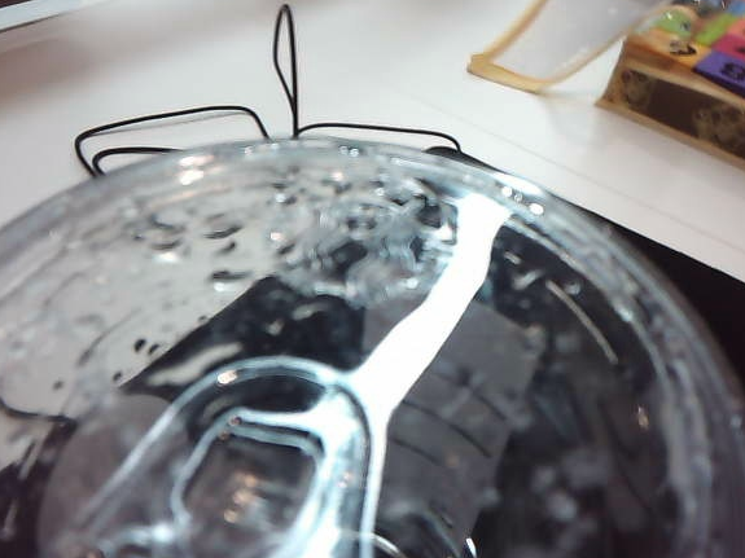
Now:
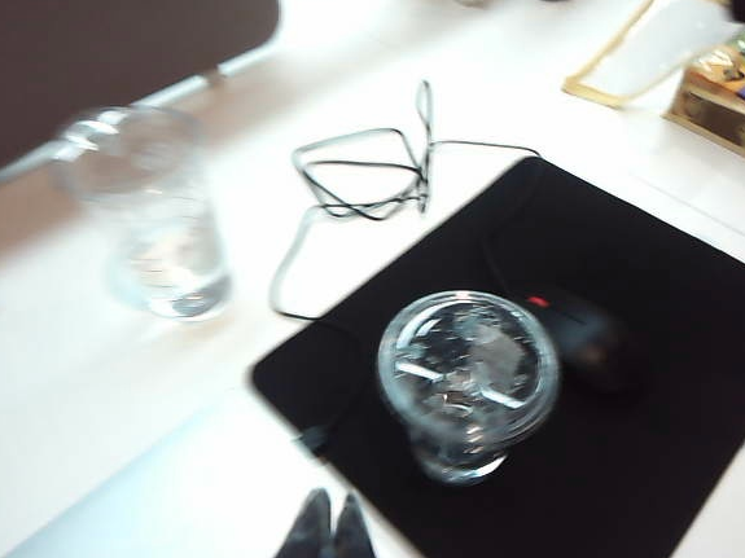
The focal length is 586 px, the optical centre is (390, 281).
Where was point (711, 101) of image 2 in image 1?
[661, 79]
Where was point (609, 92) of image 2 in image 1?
[527, 74]
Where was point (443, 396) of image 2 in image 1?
out of view
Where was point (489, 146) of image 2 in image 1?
[383, 131]
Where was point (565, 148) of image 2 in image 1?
[482, 138]
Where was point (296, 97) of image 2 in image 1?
[90, 64]
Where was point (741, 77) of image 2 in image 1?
[691, 51]
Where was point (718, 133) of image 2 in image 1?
[667, 123]
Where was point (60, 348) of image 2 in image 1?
out of view
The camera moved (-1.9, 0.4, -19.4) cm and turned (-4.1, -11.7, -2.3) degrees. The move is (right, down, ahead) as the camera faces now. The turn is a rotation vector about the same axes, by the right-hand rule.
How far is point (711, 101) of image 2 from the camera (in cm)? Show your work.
Same point in image 1: (661, 79)
Lens distortion: small
Without the rotation = (661, 79) rotated by (4.1, 11.7, 2.3) degrees = (846, 15)
Disparity in x = 846 - 711 = 135 px
Pixels from centre = 846 - 390 = 456 px
Depth = (focal length × move right - pixels from centre × move ahead) / disparity = (586 × (-1.9) - 456 × (-19.4)) / 135 = (-1113.4 - (-8846.4)) / 135 = 7733 / 135 = 57.3 cm
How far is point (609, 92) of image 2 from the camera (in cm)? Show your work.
Same point in image 1: (527, 74)
Lens distortion: small
Without the rotation = (527, 74) rotated by (4.1, 11.7, 2.3) degrees = (678, 16)
Disparity in y = 16 - 92 = -76 px
Pixels from centre = 16 - 281 = -265 px
Depth = (focal length × move down - pixels from centre × move ahead) / disparity = (586 × 0.4 - (-265) × (-19.4)) / (-76) = (234.4 - 5141) / (-76) = -4906.6 / (-76) = 64.6 cm
